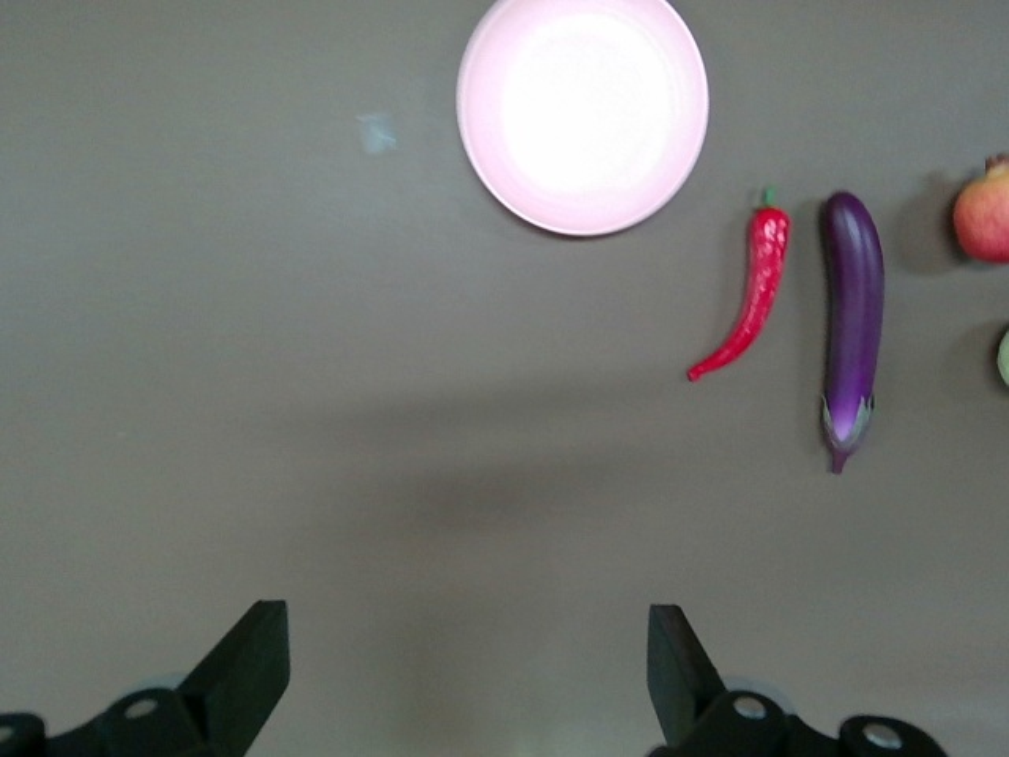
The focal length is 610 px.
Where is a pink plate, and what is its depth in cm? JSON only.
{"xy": [584, 93], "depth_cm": 49.5}
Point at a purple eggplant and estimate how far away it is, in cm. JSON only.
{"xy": [848, 229], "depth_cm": 50.2}
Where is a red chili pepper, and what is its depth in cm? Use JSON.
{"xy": [768, 224], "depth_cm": 50.4}
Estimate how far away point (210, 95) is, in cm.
49.1
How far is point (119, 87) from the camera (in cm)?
48.7
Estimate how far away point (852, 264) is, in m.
0.507
